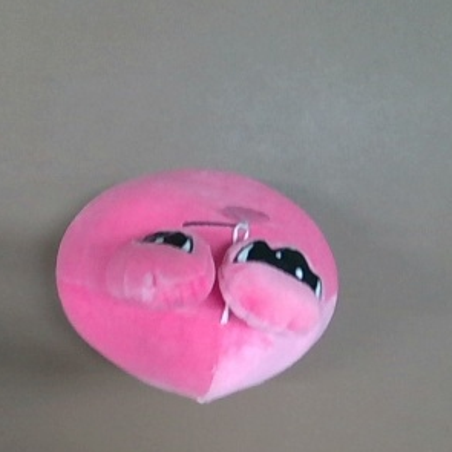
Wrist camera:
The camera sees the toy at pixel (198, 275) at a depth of 11.2 inches.
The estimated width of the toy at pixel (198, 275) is 6.7 inches.
